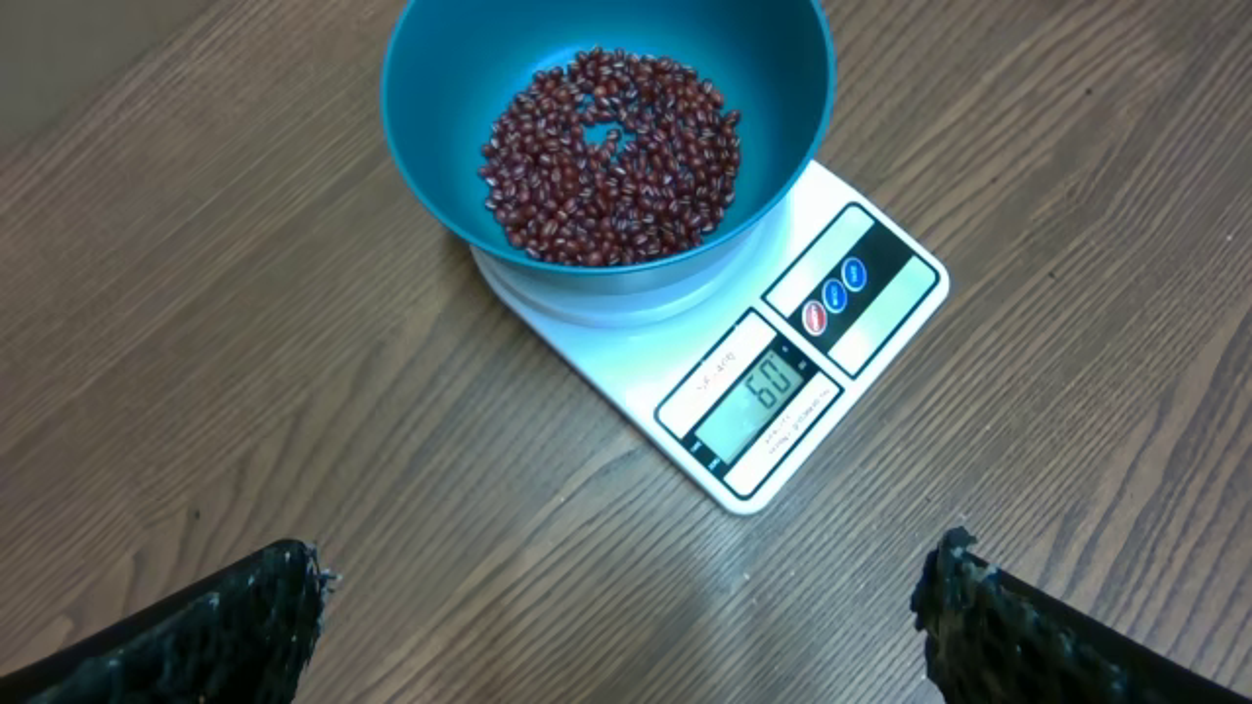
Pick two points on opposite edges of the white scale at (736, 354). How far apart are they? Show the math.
Real size ≈ 15.0 cm
Opposite edges: (604, 394), (816, 164)
Apparent size = sqrt((816 - 604)^2 + (394 - 164)^2) = 313 px
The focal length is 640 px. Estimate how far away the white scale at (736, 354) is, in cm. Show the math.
Distance from the camera = focal length * real size / apparent size = 640 * 15.0 / 313 = 30.7 cm
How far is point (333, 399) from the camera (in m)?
0.307
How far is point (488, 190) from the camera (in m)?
0.283
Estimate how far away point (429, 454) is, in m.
0.296
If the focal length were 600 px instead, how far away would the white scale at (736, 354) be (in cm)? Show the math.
Distance from the camera = focal length * real size / apparent size = 600 * 15.0 / 313 = 28.8 cm
